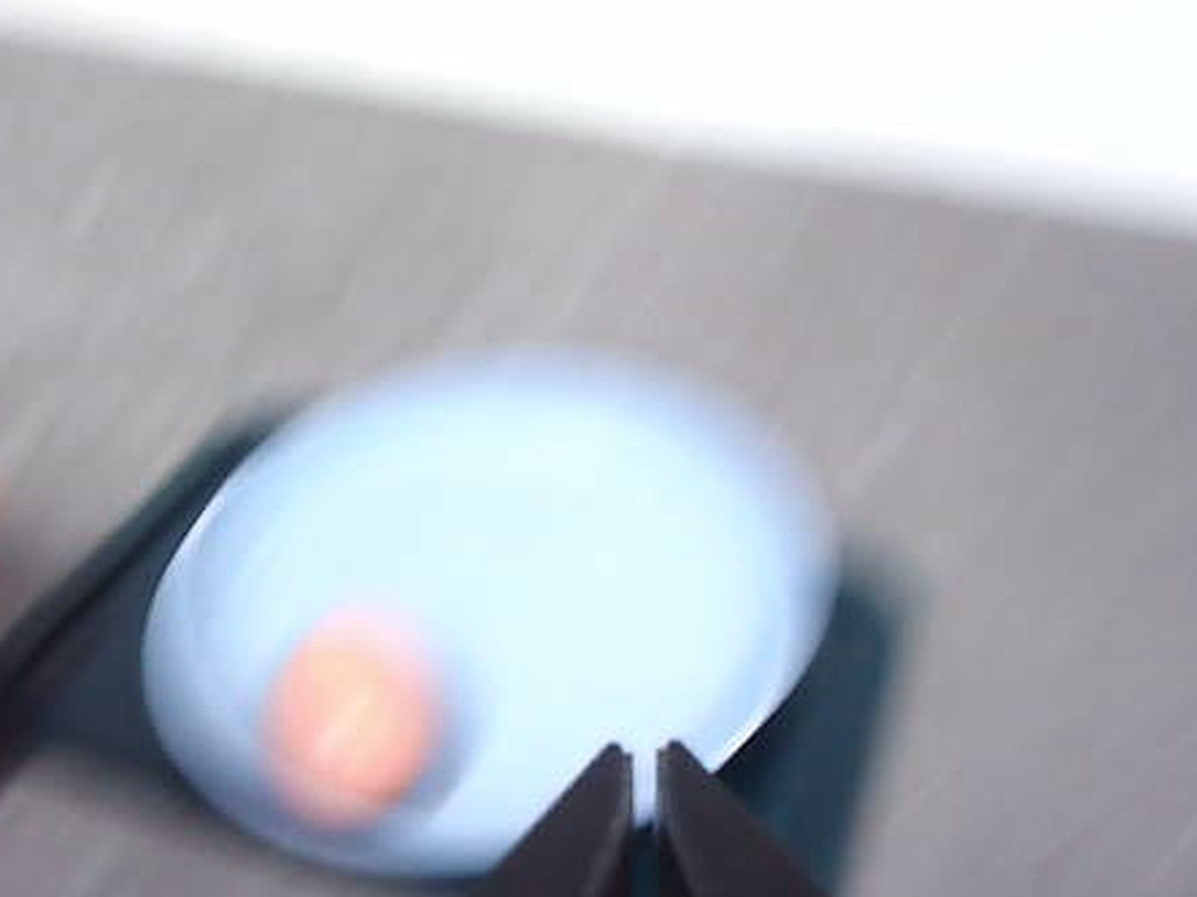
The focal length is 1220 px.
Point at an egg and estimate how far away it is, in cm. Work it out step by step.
Pixel: (355, 711)
Edges: (280, 791), (421, 649)
Span in pixels = √((421 − 280)² + (791 − 649)²) = 200 px
Actual span ≈ 5.1 cm
Depth = focal length × actual span / span in pixels = 1220 × 5.1 / 200 = 31.1 cm
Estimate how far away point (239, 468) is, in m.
0.447
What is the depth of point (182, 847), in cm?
33.3
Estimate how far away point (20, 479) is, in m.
0.445
